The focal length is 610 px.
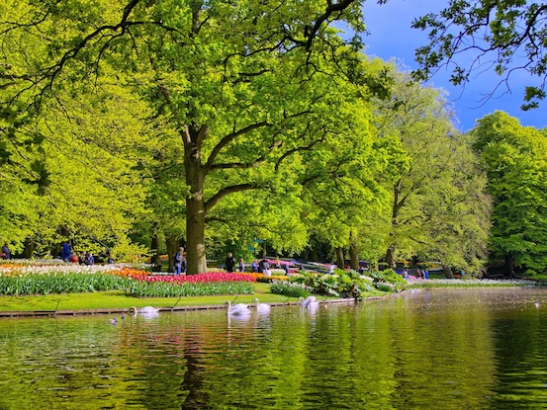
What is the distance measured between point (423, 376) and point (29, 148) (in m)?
6.30

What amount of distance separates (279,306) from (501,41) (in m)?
16.9

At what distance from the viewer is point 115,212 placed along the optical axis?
29434mm

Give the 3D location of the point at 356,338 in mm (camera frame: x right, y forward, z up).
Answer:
(1860, 13626, -2991)

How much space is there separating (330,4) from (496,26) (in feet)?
10.7

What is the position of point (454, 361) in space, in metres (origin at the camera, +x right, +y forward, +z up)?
(3.09, 10.44, -2.67)

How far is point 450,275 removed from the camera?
60055mm

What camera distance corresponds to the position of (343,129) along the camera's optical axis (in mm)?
27959

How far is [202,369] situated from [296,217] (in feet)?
77.8

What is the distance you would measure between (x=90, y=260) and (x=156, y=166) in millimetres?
7395

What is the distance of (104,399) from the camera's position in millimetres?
7340

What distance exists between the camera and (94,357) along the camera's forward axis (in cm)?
1068

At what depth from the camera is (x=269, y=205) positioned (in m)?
29.7

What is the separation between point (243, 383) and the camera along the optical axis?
834 centimetres

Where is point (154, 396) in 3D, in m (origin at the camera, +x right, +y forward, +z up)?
(-1.48, 7.53, -2.39)

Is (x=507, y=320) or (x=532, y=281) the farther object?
(x=532, y=281)

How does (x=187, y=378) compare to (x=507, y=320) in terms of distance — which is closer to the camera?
(x=187, y=378)

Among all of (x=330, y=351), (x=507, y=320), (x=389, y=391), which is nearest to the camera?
(x=389, y=391)

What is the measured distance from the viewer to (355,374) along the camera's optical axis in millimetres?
9024

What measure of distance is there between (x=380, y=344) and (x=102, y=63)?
43.4ft

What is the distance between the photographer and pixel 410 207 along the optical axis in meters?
51.6

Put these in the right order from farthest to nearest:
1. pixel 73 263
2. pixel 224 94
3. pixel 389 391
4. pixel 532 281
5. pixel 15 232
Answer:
pixel 532 281
pixel 73 263
pixel 15 232
pixel 224 94
pixel 389 391

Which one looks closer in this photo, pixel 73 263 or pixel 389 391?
pixel 389 391
